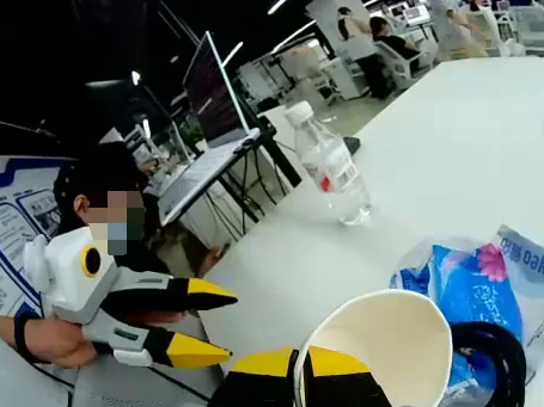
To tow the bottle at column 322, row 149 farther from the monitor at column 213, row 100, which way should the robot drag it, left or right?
right
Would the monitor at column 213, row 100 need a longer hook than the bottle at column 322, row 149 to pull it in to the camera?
yes
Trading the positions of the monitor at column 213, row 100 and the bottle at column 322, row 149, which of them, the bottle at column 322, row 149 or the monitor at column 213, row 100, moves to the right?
the monitor
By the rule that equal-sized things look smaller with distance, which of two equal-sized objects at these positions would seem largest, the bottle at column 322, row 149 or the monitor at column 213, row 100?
the bottle
